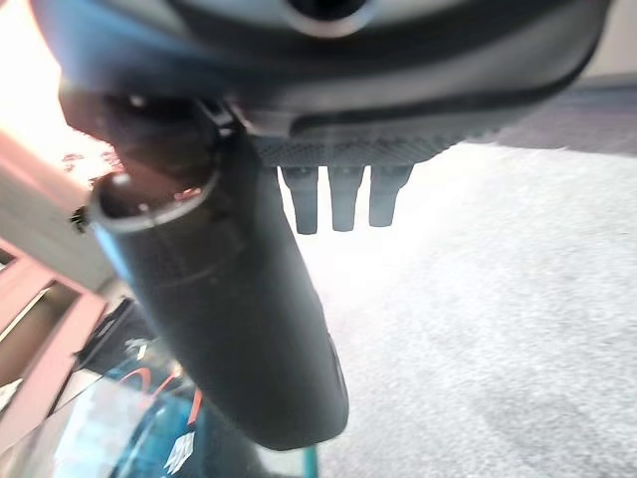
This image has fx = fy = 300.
1. Given the spot at pixel (216,374) and the spot at pixel (384,72), return the one farther from the camera. Return JSON.
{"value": "spot at pixel (216,374)"}
2. What distance separates the spot at pixel (510,318) from the spot at pixel (381,142) (centimeters)? Return JSON.
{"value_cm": 50.5}
3. Which is nearer in depth, the spot at pixel (381,142) or the spot at pixel (608,374)? Return JSON.
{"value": "spot at pixel (381,142)"}
4. Can you tell how far the spot at pixel (547,98) is from the camera (centimeters)? Return JSON.
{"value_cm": 4.9}
5. Is distance camera to the spot at pixel (295,273) smaller than 4 cm? Return JSON.
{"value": false}
6. Estimate the distance from the camera to the spot at pixel (510,318). In centimeters, please. Return JSON.
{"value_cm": 45.8}
